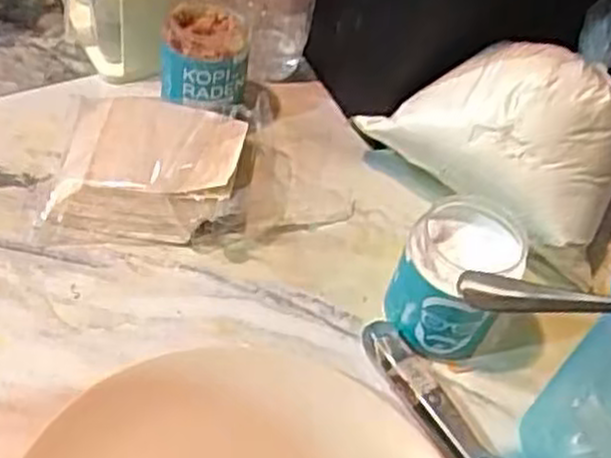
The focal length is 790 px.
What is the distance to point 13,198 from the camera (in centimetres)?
53.8

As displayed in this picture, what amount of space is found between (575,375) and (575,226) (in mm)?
126

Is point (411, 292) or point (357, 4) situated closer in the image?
point (411, 292)

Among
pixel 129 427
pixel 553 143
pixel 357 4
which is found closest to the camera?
pixel 129 427

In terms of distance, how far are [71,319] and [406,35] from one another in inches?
12.62

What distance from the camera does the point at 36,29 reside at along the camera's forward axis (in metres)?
0.64

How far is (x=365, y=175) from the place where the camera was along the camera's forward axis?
0.60 m

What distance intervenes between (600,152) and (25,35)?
446mm

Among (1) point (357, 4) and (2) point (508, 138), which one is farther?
(1) point (357, 4)

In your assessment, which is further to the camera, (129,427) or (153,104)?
(153,104)

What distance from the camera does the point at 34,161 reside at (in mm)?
557

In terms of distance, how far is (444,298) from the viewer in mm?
463

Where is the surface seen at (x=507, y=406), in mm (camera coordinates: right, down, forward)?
(119, 107, 499)

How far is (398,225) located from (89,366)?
0.24 meters

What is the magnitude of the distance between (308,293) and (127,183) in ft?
0.46

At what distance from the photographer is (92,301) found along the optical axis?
498 millimetres

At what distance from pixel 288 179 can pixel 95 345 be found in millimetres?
193

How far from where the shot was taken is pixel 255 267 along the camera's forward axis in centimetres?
53.6

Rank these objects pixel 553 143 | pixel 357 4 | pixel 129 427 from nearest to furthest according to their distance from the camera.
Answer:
pixel 129 427
pixel 553 143
pixel 357 4

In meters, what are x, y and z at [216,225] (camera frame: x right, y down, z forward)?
(-0.060, -0.002, 0.528)

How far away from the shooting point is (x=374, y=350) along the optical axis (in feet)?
1.62

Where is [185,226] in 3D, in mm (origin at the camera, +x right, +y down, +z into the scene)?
(-81, -2, 528)

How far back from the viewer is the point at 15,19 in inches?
25.41
